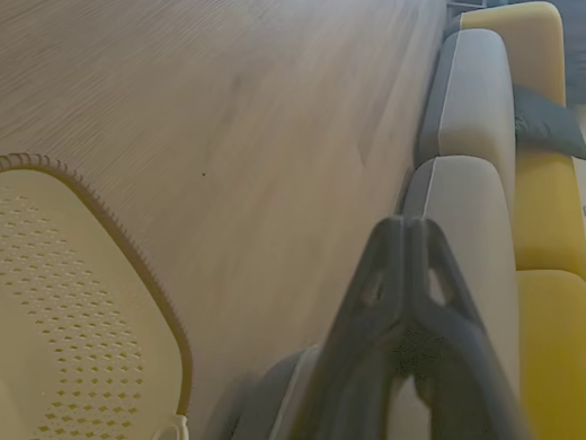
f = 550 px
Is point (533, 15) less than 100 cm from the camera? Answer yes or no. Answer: no
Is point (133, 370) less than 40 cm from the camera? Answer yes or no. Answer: no
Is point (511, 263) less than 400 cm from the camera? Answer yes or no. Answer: yes
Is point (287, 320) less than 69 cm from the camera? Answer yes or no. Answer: no
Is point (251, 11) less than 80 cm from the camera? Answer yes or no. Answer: no
